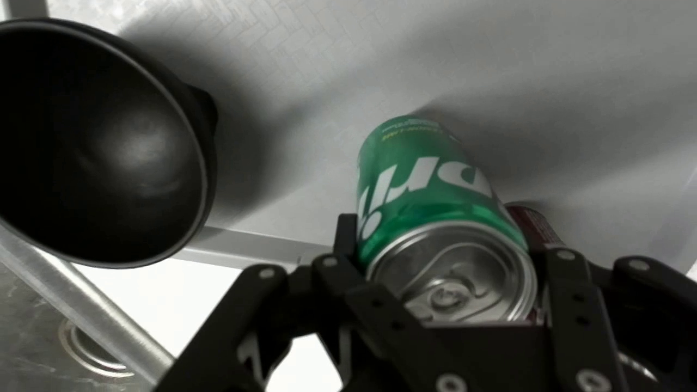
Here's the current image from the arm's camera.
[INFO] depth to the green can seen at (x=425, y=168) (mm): 152
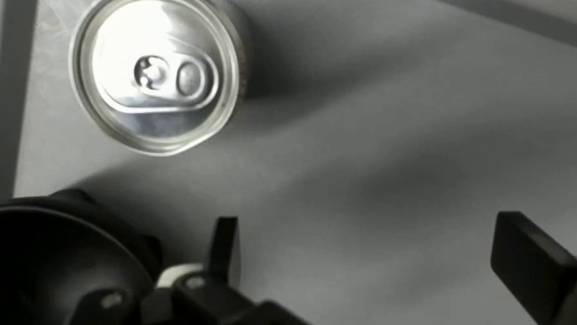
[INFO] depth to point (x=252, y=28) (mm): 250
